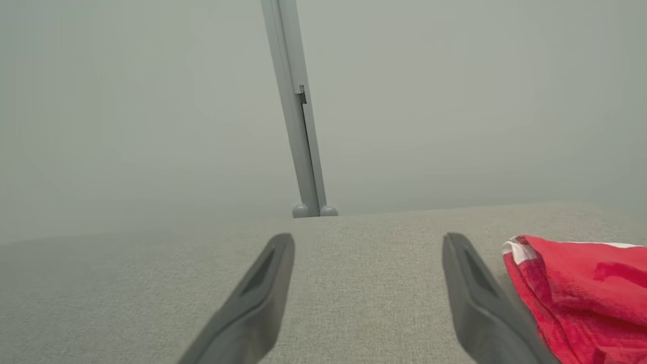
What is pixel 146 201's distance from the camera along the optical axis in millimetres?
915

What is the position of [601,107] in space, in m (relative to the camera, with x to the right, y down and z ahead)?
(0.514, -0.140, 0.640)

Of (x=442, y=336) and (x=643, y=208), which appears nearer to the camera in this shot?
(x=442, y=336)

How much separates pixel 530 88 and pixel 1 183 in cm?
121.6

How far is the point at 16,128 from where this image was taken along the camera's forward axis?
888 mm

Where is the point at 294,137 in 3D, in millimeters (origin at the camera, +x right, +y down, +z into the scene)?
(-60, -93, 793)

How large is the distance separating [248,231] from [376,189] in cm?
36.3

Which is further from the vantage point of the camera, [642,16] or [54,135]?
[54,135]

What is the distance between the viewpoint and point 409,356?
26.5cm

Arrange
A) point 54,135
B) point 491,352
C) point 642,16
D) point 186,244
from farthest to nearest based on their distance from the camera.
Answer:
point 54,135, point 642,16, point 186,244, point 491,352

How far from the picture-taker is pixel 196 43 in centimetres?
74.7

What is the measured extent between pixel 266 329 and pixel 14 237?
1240 mm

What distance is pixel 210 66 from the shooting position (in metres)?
0.761

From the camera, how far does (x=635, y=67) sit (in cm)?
60.3

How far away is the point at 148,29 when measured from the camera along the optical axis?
751 millimetres

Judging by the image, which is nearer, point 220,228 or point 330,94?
point 220,228

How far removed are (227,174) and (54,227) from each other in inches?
20.07

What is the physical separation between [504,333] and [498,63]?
685 millimetres

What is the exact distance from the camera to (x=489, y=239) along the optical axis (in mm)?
400

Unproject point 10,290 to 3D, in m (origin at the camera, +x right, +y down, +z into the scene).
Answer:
(-0.368, 0.128, 0.450)

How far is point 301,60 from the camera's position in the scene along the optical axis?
2.348 feet

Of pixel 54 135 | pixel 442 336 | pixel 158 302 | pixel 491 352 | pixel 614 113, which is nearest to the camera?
pixel 491 352

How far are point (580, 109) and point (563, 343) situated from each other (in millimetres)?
572
